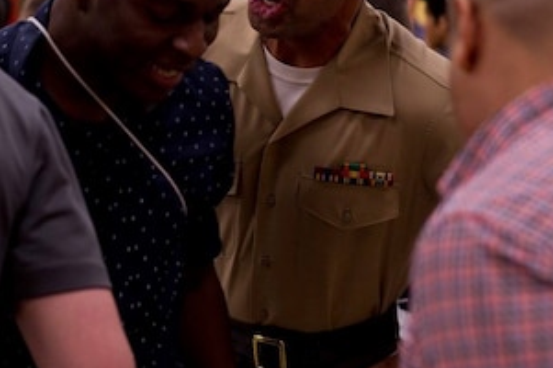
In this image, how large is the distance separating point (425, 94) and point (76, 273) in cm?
118

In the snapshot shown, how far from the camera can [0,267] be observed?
197cm

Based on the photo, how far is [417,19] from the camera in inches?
405

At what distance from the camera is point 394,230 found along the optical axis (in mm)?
2934

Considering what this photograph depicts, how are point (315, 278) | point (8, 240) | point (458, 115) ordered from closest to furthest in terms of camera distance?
1. point (458, 115)
2. point (8, 240)
3. point (315, 278)

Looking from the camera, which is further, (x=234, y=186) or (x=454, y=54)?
(x=234, y=186)

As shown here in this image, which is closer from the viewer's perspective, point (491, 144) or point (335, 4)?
point (491, 144)

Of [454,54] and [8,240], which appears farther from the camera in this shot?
[8,240]

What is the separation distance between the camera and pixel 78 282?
1.97 meters

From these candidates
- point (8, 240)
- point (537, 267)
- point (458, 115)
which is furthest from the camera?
point (8, 240)

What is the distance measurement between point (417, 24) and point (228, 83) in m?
6.56

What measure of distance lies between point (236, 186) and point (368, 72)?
0.32m

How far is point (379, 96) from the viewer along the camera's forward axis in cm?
296

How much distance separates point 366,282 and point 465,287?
1493 millimetres

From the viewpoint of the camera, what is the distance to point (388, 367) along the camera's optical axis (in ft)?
9.64

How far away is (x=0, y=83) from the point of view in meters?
1.97

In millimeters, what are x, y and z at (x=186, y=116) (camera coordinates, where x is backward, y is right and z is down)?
(-2584, -143, -107)

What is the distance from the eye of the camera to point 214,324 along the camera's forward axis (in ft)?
8.77

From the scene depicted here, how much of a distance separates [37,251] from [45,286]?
1.7 inches

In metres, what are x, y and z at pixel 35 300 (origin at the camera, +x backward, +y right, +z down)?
(-1.96, -0.29, 0.14)

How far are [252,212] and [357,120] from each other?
257 millimetres

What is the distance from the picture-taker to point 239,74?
303 cm

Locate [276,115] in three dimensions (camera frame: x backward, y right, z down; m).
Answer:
(-2.99, 0.00, -0.13)
